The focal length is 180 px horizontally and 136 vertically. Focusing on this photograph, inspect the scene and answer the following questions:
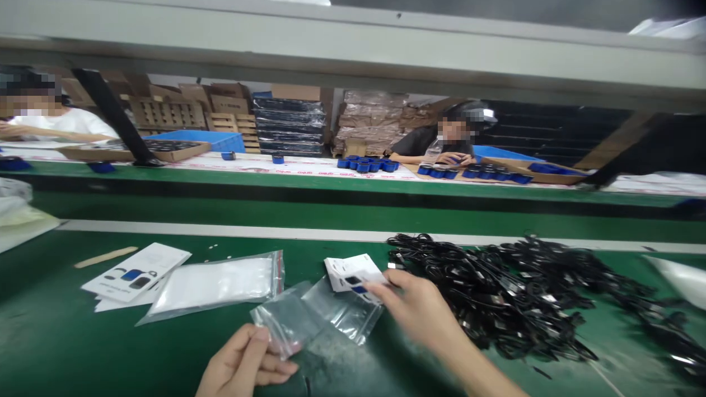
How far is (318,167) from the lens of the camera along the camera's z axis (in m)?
0.86

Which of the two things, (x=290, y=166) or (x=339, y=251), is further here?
(x=290, y=166)

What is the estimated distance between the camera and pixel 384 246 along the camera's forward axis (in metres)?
0.42

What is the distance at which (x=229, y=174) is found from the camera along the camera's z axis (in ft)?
2.18

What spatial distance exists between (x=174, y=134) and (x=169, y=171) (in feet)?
3.13

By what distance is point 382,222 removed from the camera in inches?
27.53

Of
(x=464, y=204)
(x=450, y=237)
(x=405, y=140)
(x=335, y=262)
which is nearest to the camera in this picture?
(x=335, y=262)

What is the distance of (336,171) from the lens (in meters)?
0.84

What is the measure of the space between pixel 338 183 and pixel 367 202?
16.4 cm

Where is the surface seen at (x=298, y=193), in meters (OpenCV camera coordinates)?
(-0.201, -0.025, 0.625)

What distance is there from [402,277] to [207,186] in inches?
27.90

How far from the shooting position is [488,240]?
49.1 centimetres

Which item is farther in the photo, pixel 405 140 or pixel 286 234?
pixel 405 140

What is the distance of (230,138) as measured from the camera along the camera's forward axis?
1.25 meters

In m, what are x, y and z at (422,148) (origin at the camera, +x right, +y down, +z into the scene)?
(0.431, -0.417, 1.171)

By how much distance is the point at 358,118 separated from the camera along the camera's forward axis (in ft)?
10.17

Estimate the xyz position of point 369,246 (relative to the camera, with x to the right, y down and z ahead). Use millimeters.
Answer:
(36, 147, 411)

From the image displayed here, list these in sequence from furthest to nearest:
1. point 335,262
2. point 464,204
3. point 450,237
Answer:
point 464,204
point 450,237
point 335,262

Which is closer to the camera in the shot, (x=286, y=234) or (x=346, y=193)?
(x=286, y=234)

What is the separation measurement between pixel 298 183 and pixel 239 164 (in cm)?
38.7

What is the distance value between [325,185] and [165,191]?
0.58m

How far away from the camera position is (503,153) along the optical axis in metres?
1.57

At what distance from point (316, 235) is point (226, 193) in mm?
437
